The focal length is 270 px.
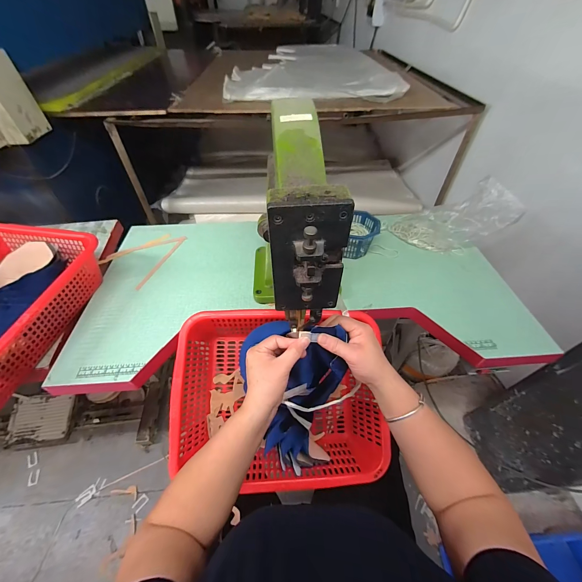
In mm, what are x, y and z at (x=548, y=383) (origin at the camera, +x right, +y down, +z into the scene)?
(656, 235, 685)

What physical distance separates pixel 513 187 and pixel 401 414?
1.192 m

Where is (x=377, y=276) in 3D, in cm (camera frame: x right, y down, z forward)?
(21.7, -3.7, 67.2)

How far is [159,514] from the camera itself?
0.324 meters

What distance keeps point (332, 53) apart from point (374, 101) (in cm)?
107.2

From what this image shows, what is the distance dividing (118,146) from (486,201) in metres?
1.376

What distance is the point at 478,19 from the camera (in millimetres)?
1177

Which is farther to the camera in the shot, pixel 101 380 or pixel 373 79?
pixel 373 79

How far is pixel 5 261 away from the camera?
0.606 metres

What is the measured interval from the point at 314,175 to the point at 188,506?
16.25 inches

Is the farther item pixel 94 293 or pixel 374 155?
pixel 374 155

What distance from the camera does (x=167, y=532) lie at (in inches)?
12.18

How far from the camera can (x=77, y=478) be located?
0.984 m

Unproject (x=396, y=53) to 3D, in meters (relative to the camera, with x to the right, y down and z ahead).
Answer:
(0.726, -1.642, 1.856)

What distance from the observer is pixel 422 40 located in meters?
1.564

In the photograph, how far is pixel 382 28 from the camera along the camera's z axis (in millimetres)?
2050

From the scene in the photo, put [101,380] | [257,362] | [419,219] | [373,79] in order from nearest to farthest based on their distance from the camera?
[257,362], [101,380], [419,219], [373,79]

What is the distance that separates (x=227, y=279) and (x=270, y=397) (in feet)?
1.269

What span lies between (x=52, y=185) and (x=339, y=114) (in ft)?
4.118

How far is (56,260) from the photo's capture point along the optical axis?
0.566m

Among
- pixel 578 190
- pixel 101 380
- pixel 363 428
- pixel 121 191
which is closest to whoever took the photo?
pixel 101 380

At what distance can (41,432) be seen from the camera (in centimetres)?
102.5

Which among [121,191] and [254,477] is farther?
[121,191]
